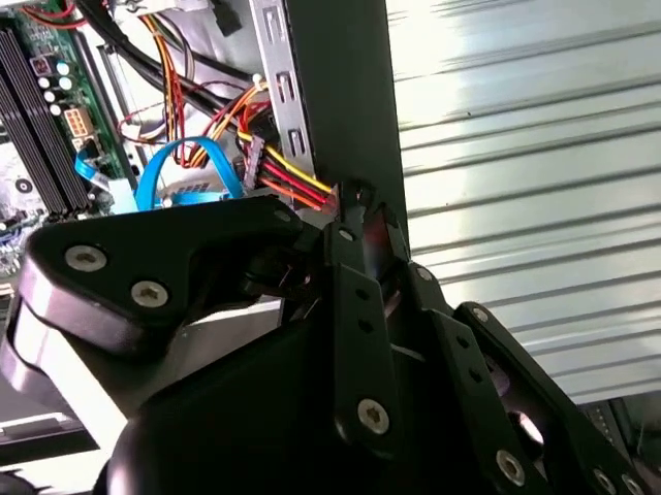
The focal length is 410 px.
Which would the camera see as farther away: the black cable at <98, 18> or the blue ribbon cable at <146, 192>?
black cable
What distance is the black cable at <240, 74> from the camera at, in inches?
11.9
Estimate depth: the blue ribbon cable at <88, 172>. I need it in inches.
10.6
